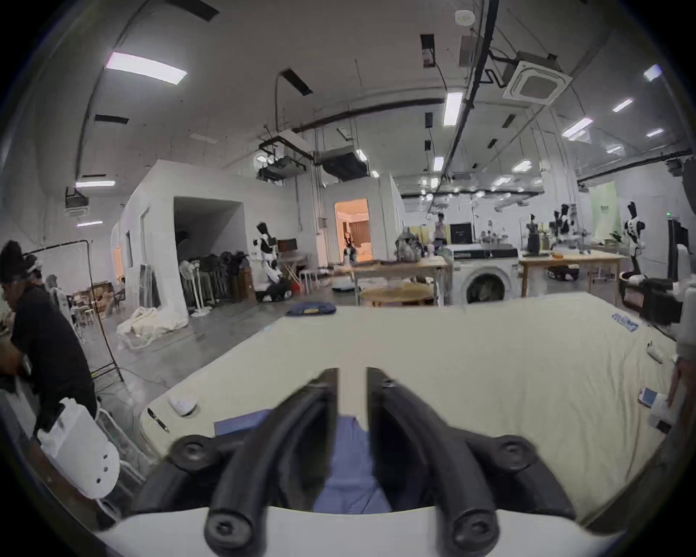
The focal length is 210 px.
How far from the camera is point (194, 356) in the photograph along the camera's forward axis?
6.010 feet

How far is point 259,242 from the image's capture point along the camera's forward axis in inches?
142.07

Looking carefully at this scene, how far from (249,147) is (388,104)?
18.095 feet

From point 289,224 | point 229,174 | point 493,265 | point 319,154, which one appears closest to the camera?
point 493,265

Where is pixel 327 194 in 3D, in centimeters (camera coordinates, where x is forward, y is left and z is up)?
(669.3, 71.5, 291.8)

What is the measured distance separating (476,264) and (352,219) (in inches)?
236.05

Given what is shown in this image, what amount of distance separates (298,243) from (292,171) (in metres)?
2.319

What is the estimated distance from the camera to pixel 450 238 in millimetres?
7528

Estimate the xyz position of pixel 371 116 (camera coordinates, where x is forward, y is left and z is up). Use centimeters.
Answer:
(562.3, -78.7, 554.2)

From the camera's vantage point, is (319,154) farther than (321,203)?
No

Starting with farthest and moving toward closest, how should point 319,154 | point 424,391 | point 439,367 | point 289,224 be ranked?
point 289,224 → point 319,154 → point 439,367 → point 424,391

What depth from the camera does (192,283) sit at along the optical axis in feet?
11.608

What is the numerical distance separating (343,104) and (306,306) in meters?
6.273

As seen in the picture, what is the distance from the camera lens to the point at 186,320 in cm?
282.3

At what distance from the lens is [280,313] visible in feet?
10.152

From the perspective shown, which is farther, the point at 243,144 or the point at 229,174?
the point at 243,144

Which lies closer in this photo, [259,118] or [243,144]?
[259,118]

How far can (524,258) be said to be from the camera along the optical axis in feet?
4.491

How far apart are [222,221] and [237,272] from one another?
1.775 metres

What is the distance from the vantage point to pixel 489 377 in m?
0.456

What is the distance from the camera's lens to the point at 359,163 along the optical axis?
5.435 meters

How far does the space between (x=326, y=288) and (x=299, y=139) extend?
3.471 metres

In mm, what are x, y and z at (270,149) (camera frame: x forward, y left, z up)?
(4879, 2203, 3692)
